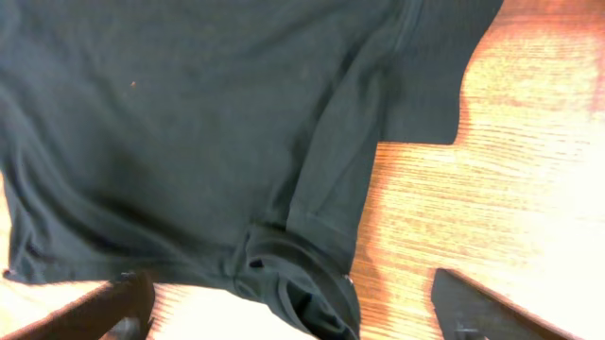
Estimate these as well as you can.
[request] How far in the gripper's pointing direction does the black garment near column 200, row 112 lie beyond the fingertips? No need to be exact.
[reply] The black garment near column 200, row 112 is 23 centimetres ahead.
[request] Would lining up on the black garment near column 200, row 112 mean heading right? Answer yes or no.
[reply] No
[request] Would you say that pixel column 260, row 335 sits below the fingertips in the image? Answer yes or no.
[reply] Yes.
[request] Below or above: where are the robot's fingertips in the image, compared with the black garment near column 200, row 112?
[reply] In the image, the robot's fingertips are below the black garment near column 200, row 112.
